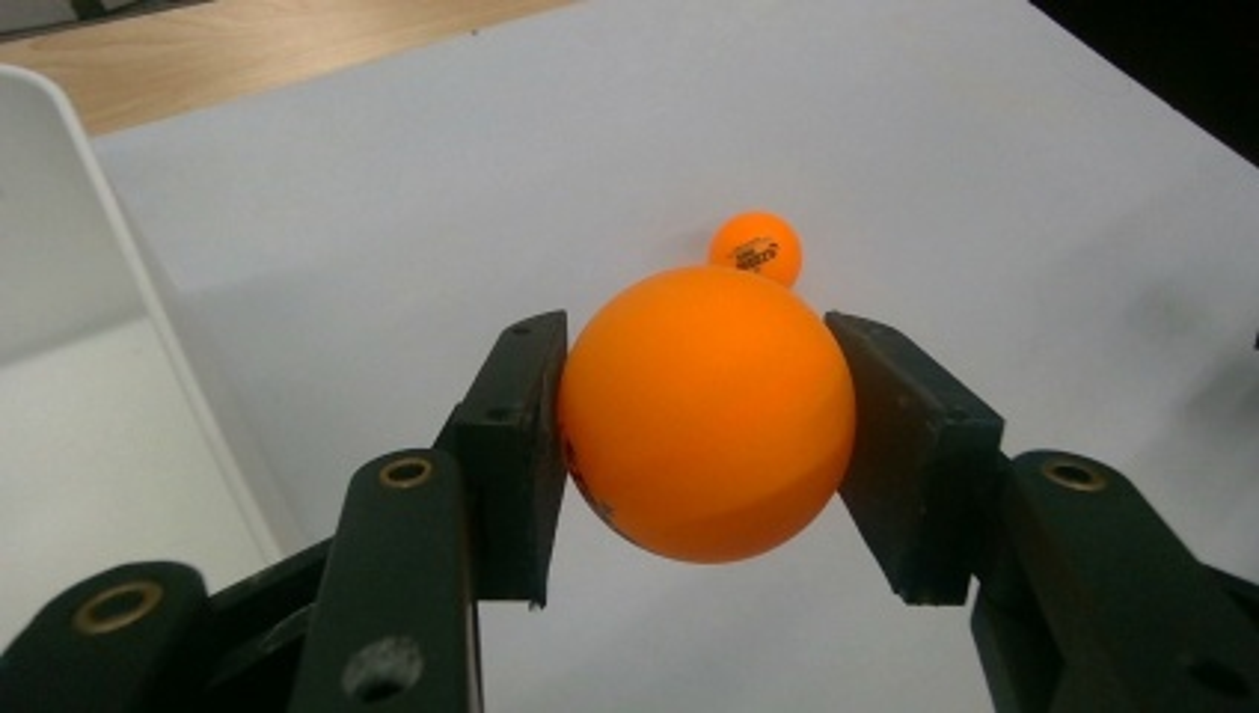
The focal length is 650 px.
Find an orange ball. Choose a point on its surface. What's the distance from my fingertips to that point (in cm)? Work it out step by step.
Where the fingertips would meet: pixel (687, 368), depth ≈ 11.2 cm
Orange ball: pixel (752, 245), depth ≈ 26.2 cm
Ahead = object depth - fingertip depth = 26.2 - 11.2 = 15.0 cm
Right of the fingertips ≈ 4.0 cm
Down from the fingertips ≈ -4.7 cm
Straight-line distance = √(ahead² + right² + down²) = √(15.0² + 4.0² + (-4.7)²) = 16.2 cm
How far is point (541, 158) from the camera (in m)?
0.31
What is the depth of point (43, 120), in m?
0.17
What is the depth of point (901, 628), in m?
0.23
